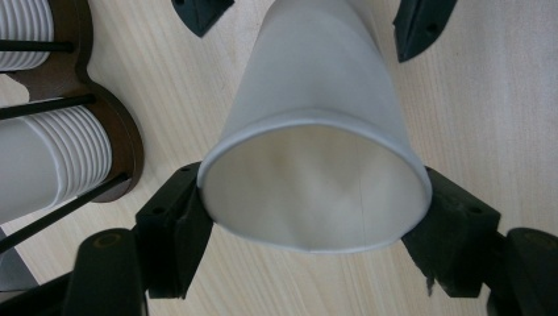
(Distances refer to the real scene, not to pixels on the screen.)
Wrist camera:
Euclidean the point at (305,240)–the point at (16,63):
0.236 m
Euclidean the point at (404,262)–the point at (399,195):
0.162 m
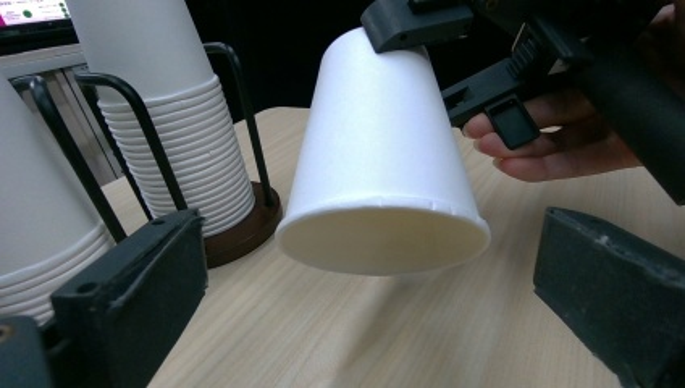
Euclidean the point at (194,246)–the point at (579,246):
0.087 m
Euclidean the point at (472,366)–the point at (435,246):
0.069 m
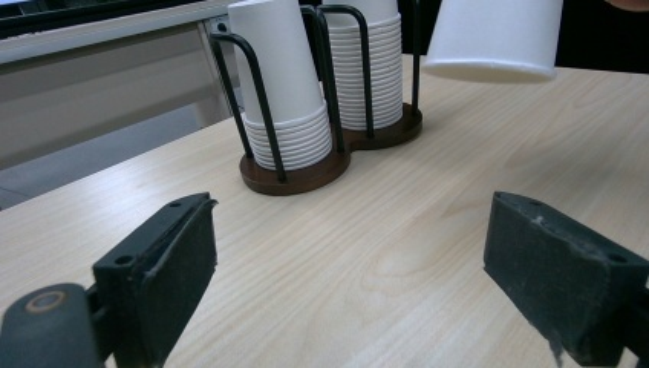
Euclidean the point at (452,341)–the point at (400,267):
0.050 m
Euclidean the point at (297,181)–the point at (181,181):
0.127 m
